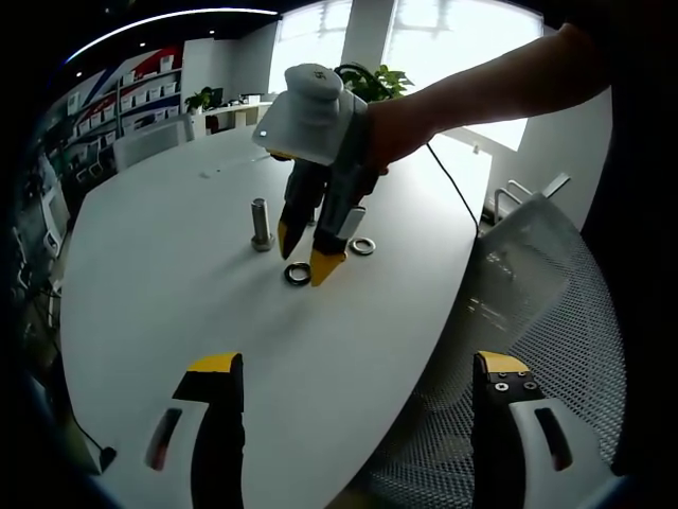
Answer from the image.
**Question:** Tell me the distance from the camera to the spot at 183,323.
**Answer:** 183 millimetres

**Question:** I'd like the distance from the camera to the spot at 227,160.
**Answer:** 542 millimetres

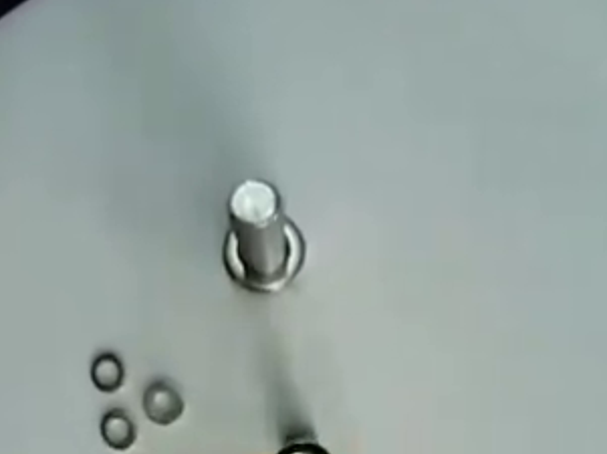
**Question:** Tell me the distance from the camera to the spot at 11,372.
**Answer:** 176 millimetres

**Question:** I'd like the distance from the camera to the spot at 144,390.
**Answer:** 177 millimetres

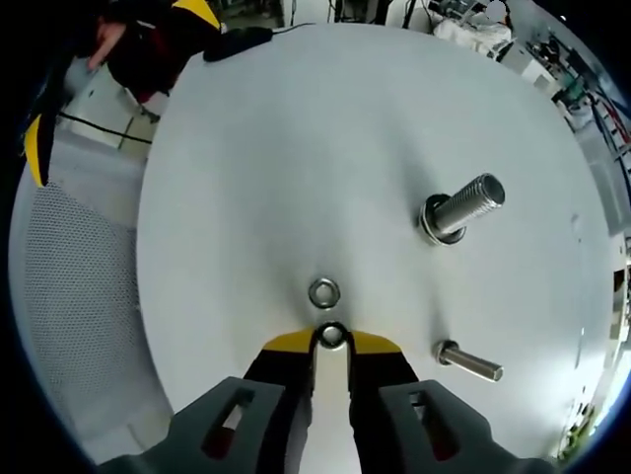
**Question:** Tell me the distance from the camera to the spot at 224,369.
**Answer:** 115 millimetres

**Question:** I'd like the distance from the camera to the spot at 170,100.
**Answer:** 173 millimetres

